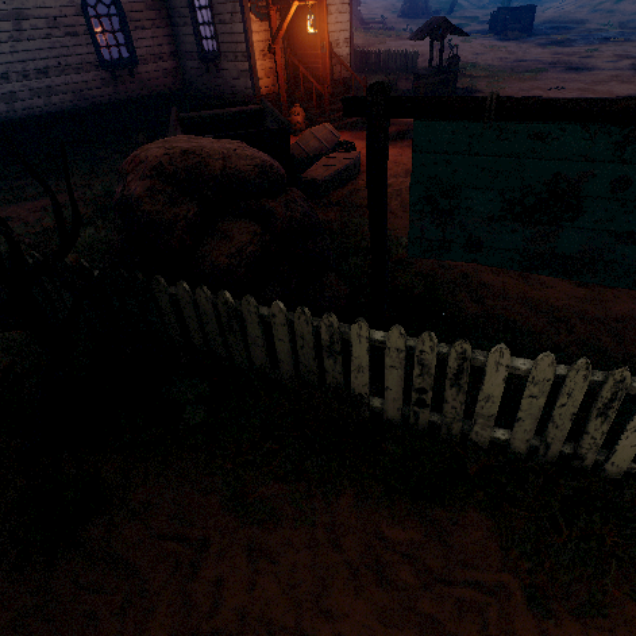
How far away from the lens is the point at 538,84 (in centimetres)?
1705

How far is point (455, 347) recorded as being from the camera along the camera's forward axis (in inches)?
117

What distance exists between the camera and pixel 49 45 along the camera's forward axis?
12.6 meters

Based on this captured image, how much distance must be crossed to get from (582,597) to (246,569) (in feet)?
6.87

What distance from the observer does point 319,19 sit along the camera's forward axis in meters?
11.9

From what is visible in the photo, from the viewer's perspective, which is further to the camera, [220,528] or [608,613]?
[220,528]

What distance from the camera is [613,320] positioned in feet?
15.1

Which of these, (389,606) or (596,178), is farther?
(596,178)

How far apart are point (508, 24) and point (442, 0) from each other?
3063cm

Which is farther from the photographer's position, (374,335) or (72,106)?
(72,106)

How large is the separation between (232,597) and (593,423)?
8.67ft

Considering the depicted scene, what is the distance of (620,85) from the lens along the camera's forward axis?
15.6m

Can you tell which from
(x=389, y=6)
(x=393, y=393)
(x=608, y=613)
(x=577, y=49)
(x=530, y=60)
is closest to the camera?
(x=608, y=613)

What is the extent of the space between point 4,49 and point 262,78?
6606 mm

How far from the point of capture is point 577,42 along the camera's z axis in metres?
28.2

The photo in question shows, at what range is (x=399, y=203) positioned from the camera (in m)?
7.85

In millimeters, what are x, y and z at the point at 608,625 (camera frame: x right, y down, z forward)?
(1657, 1760, 2278)

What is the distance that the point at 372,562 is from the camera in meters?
2.72

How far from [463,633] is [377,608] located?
20.0 inches

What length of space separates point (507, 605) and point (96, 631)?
250 centimetres

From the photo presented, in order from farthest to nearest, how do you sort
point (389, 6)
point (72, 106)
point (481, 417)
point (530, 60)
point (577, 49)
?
point (389, 6) > point (577, 49) > point (530, 60) > point (72, 106) > point (481, 417)

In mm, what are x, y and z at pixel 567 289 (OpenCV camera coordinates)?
(2967, -306, 5095)

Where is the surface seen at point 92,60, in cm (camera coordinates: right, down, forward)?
(-652, -738, 1341)
